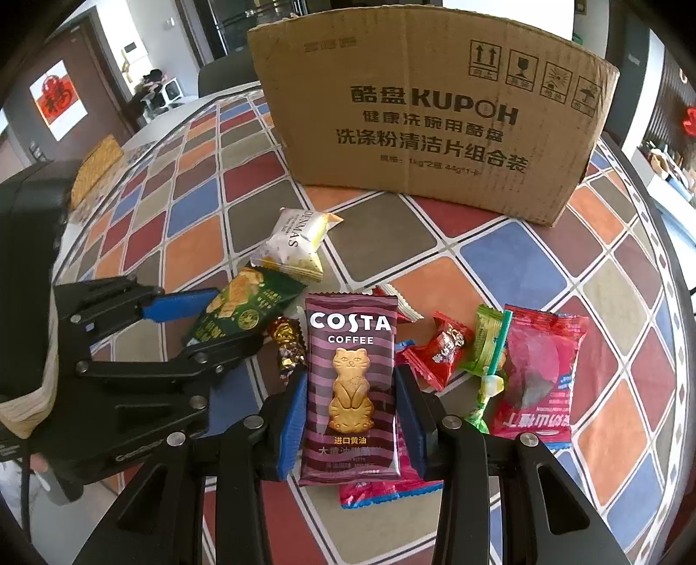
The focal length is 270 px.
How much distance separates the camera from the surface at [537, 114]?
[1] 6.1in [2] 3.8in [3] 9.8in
2

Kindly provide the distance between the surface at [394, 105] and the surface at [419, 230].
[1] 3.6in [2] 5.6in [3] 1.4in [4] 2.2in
1

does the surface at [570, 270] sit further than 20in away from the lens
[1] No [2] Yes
1

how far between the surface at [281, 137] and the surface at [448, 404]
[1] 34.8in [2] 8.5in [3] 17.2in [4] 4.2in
2

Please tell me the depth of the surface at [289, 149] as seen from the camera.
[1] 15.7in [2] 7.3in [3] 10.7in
2

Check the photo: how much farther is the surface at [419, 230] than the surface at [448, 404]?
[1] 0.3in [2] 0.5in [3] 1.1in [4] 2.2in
4

